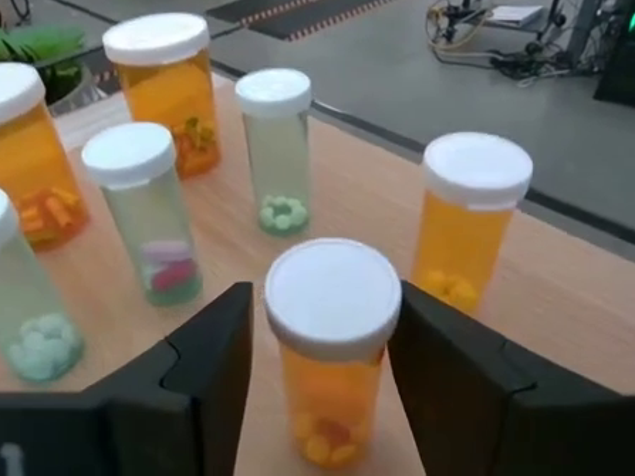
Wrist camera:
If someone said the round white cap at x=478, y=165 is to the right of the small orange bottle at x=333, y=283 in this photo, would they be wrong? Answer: No
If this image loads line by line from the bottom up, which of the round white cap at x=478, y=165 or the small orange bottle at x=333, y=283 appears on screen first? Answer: The small orange bottle
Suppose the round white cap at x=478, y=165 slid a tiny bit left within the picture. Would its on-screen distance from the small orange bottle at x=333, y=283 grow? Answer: No
